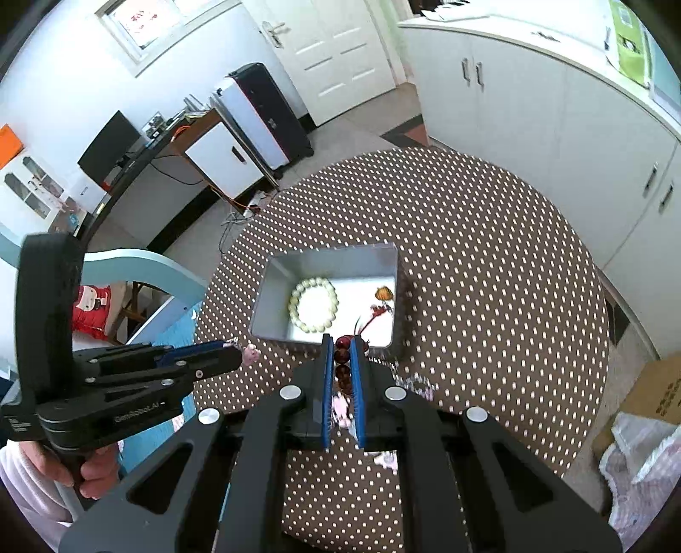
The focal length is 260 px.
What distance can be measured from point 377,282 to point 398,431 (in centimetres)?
23.3

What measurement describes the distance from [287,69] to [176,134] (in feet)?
3.19

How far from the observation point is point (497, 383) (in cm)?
20.0

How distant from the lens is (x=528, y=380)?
188 millimetres

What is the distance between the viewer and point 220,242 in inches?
63.38

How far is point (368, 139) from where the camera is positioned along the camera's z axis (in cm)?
156.1

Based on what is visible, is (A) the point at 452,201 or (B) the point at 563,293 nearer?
(B) the point at 563,293

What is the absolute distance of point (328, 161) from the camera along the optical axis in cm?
158.3

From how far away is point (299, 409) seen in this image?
70mm

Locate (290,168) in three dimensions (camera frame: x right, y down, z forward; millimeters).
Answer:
(-341, -763, 1704)

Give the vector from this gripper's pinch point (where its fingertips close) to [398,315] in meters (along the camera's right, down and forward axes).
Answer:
(0.051, -0.003, 0.096)

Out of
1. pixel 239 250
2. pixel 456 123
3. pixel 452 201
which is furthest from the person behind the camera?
pixel 456 123

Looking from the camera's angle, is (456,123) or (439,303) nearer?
(439,303)

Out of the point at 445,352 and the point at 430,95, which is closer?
the point at 445,352

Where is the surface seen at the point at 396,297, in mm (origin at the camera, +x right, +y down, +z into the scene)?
(47, 17, 212)

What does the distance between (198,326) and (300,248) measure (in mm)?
208

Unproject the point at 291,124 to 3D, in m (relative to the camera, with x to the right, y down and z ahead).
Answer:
(-0.305, -0.974, 1.448)

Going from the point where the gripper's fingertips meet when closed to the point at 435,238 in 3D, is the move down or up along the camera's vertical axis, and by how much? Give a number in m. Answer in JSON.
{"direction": "up", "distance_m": 0.082}

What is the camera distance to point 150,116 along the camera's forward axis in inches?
49.24

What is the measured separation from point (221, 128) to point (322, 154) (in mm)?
735

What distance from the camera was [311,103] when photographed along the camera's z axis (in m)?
1.72

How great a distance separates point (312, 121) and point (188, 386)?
2.20 meters

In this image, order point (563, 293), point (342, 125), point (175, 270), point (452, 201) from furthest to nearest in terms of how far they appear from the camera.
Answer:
1. point (342, 125)
2. point (175, 270)
3. point (452, 201)
4. point (563, 293)

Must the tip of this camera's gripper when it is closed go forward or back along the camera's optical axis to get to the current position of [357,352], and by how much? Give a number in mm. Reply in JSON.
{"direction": "back", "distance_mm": 28}

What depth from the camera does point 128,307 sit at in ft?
4.14

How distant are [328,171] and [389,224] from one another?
0.17 metres

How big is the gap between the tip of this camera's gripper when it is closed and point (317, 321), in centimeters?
17.1
